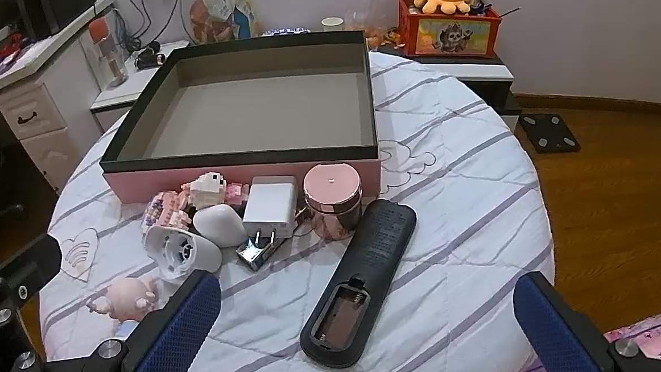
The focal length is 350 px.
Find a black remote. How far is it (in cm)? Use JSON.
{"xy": [338, 328], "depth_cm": 21.9}
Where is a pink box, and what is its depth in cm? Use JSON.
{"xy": [284, 104], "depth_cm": 39.8}
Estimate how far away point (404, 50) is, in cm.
110.1
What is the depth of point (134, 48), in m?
1.092
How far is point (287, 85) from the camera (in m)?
0.429
